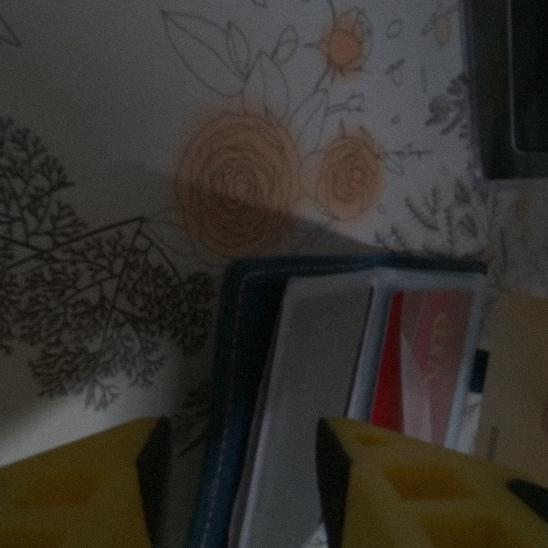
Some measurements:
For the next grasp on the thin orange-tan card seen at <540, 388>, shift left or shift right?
right

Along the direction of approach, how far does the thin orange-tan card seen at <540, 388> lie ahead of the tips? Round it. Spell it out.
six centimetres

